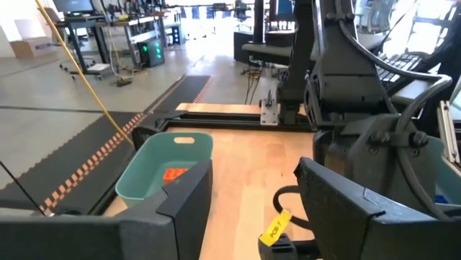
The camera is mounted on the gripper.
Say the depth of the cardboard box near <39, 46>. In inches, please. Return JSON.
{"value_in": 199.0}
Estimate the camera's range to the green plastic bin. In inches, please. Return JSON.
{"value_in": 18.4}
